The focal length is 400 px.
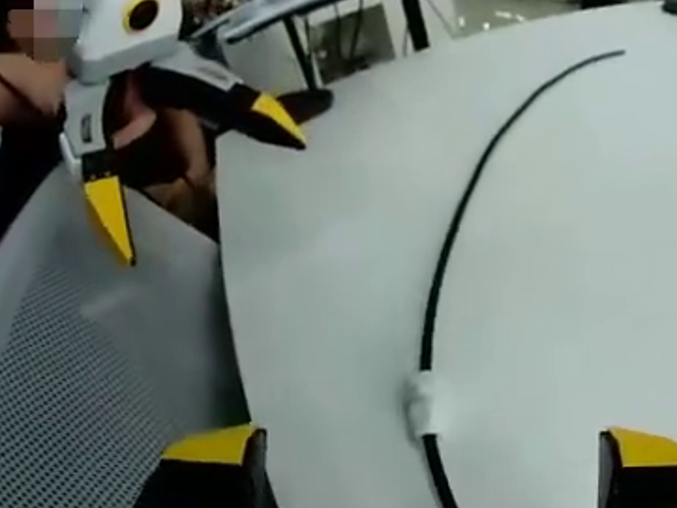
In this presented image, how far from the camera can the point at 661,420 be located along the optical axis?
134mm

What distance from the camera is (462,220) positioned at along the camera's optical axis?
279 mm

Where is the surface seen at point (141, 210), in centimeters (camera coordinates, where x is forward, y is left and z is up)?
(32.1, 17.7, 3.6)

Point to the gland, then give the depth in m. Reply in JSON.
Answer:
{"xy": [421, 402], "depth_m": 0.194}

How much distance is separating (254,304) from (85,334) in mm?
128

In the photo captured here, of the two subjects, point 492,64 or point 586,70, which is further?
point 492,64

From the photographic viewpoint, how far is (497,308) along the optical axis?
21.8 centimetres

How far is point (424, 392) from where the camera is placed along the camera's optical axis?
196 millimetres

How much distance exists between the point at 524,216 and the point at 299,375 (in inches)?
7.44

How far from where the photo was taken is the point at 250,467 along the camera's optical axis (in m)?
0.09

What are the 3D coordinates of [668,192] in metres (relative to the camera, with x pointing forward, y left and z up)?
(0.224, -0.249, 0.047)

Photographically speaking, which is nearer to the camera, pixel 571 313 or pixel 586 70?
pixel 571 313

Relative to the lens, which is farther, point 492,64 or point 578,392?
point 492,64

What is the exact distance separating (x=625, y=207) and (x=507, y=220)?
92 mm

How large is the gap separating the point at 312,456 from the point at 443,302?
12.0cm

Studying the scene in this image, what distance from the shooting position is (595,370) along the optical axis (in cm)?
16.8

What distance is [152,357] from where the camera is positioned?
0.24 m

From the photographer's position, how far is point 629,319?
177 mm
